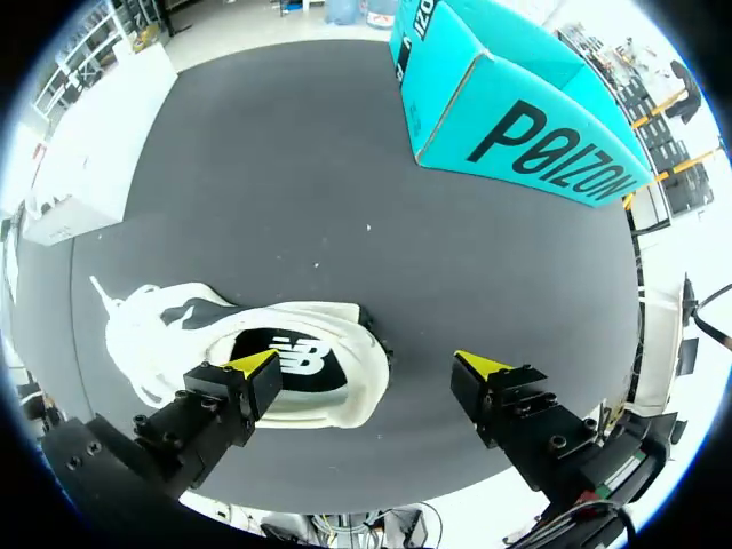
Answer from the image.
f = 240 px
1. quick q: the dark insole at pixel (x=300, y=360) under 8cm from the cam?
no
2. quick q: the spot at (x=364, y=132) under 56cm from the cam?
yes
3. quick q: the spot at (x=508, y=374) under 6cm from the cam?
no
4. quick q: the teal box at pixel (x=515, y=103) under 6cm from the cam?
no
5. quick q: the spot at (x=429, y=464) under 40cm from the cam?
yes
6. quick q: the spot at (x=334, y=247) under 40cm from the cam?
yes
